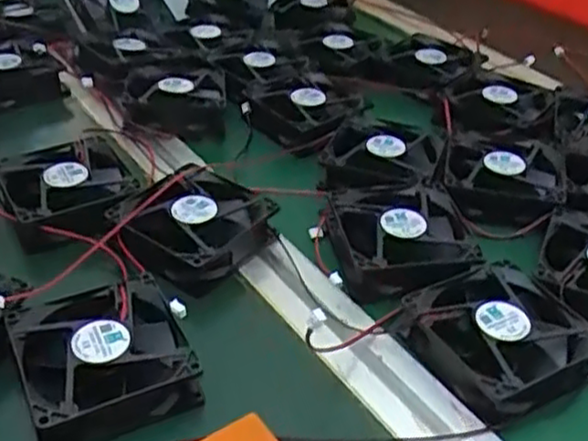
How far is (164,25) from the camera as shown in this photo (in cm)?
70.4

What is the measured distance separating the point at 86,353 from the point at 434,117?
0.373 m

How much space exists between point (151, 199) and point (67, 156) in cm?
7.3

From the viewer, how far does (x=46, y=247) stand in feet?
1.463

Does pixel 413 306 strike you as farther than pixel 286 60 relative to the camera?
No

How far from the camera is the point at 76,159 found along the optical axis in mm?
482

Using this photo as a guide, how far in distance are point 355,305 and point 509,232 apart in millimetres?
136

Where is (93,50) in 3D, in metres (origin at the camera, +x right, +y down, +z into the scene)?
(-0.188, -0.159, 0.665)

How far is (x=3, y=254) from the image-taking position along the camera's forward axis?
44.9 centimetres

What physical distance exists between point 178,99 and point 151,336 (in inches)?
10.42

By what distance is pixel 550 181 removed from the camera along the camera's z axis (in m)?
0.501

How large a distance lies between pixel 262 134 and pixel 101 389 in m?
0.287

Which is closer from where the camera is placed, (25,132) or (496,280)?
(496,280)

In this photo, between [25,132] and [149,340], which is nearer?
[149,340]

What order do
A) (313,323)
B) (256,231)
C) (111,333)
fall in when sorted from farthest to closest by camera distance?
1. (256,231)
2. (111,333)
3. (313,323)

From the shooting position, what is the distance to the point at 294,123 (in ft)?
1.761

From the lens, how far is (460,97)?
23.18 inches

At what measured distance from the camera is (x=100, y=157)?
0.502 m

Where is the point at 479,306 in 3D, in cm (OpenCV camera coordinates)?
(10.1, 4.7, 39.1)

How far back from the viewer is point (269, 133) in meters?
0.569

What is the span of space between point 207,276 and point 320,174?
0.420 ft

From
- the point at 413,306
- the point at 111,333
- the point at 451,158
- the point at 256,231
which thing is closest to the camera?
the point at 111,333

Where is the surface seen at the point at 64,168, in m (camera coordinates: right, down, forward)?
(-0.151, -0.034, 0.467)
